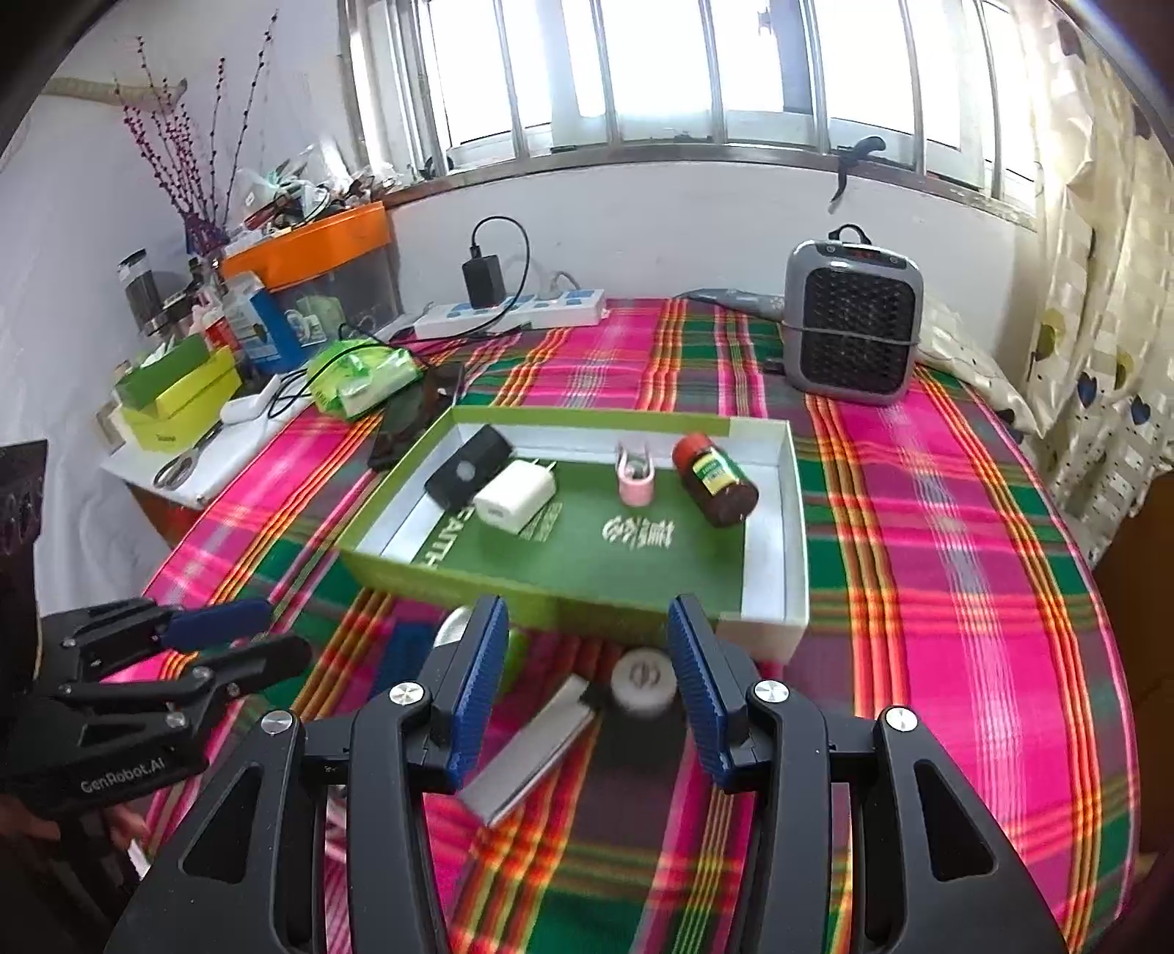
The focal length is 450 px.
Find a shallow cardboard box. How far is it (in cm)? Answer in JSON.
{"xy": [797, 529], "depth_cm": 20.1}
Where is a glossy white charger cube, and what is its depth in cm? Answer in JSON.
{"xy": [514, 500], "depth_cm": 25.2}
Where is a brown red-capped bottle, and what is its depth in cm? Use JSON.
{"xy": [716, 478], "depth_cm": 23.1}
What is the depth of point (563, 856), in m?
0.128
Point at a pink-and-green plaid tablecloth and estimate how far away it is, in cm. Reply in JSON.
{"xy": [954, 558], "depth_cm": 19.7}
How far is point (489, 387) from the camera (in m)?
0.403
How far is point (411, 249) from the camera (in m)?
0.624
